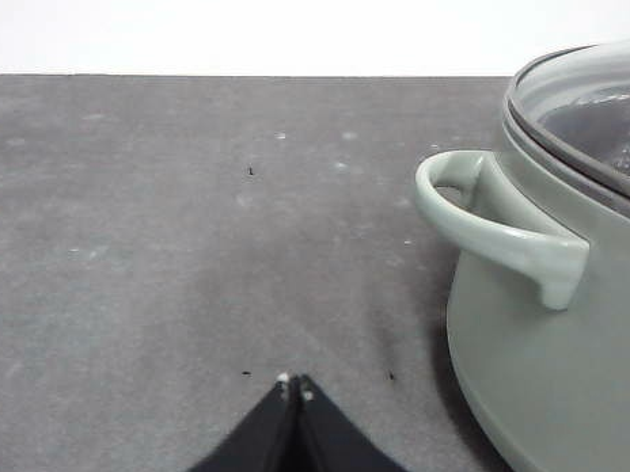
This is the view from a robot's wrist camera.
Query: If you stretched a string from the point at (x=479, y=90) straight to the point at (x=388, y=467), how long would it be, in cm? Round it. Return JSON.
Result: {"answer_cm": 68}
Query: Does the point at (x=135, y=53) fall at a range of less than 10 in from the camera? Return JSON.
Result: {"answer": false}
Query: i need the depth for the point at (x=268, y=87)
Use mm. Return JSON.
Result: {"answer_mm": 711}
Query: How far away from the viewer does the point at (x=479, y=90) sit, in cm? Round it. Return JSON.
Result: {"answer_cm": 72}
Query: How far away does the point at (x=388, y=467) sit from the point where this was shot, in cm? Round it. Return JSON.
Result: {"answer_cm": 9}
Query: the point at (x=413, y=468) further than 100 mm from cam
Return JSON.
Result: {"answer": true}
